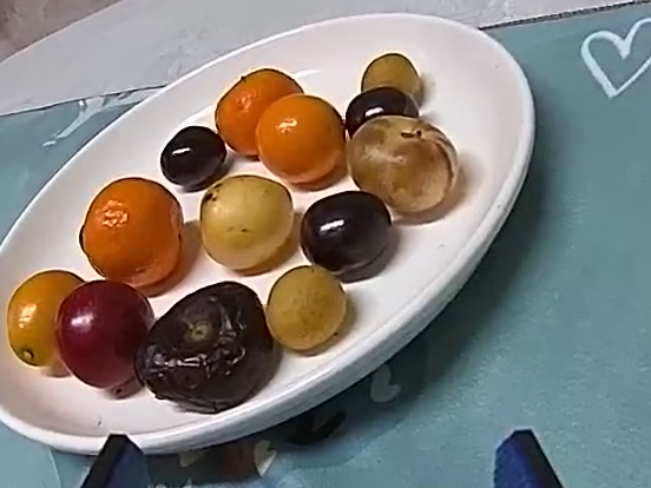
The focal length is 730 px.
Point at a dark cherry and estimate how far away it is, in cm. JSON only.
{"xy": [350, 225], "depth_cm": 24.9}
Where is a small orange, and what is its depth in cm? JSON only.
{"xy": [135, 221], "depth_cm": 28.6}
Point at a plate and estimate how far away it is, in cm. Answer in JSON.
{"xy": [475, 92], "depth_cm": 29.3}
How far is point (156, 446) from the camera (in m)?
0.201
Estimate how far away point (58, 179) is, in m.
0.372
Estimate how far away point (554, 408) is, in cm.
19.0
